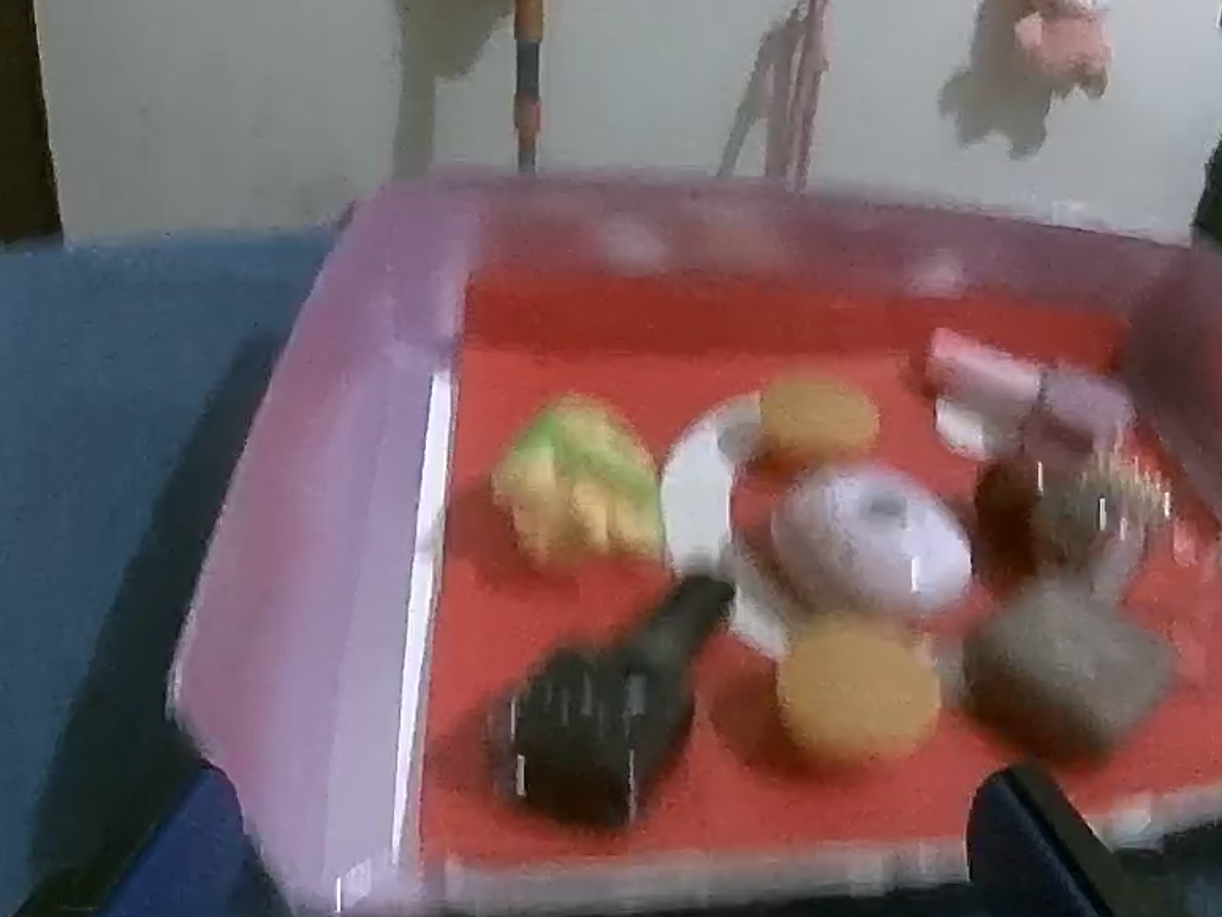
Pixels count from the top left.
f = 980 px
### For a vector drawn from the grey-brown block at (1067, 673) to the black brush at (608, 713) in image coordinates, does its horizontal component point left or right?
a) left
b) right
a

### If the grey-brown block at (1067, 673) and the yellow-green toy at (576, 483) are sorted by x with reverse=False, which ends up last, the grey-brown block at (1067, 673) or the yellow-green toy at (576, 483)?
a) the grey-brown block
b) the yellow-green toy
a

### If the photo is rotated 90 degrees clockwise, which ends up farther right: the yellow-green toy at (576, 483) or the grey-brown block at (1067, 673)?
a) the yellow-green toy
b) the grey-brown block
a

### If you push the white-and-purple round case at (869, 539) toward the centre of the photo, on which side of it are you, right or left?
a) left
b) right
b

